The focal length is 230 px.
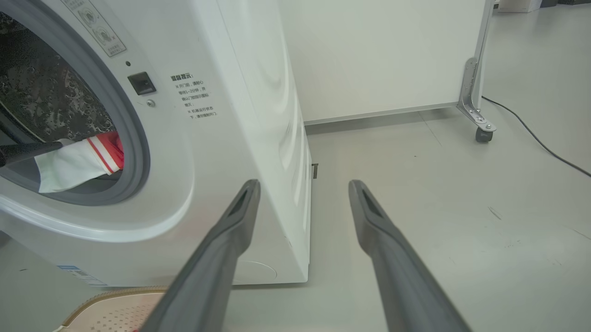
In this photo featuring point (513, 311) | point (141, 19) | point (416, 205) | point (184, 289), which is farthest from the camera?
point (416, 205)

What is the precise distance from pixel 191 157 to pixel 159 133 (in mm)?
48

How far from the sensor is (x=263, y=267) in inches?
16.77

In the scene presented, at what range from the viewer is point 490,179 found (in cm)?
58.1

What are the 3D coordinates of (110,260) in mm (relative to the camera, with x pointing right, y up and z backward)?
(-361, -157, -444)

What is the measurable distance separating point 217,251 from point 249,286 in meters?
0.497

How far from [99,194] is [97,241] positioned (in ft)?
0.378

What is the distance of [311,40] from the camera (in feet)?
2.324

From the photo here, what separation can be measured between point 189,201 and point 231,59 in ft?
0.623

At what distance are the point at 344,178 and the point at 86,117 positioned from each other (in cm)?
69.4

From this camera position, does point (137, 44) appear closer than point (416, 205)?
Yes

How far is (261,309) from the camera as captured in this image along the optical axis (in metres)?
0.470

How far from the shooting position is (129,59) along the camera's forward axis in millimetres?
211

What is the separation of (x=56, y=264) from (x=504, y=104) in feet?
4.823

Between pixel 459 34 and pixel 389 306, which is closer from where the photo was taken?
pixel 389 306

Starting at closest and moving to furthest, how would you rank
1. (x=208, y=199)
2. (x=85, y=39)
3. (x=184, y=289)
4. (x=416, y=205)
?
(x=184, y=289), (x=85, y=39), (x=208, y=199), (x=416, y=205)

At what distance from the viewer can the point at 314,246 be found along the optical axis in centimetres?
55.4

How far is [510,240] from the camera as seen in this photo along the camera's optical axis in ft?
1.488

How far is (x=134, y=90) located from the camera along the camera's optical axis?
0.757 ft

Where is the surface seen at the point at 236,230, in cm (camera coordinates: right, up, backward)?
(-2.0, -1.7, -8.1)

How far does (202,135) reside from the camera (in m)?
0.239

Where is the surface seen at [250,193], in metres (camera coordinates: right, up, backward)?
(-0.018, -0.005, -0.098)

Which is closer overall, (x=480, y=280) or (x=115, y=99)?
(x=115, y=99)
